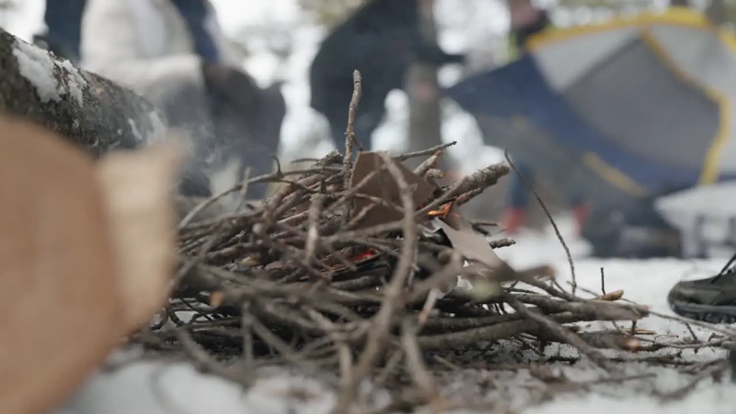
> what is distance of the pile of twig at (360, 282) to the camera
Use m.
0.837
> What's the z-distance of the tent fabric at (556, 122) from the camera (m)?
4.240
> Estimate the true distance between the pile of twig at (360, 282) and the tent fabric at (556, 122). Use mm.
3576
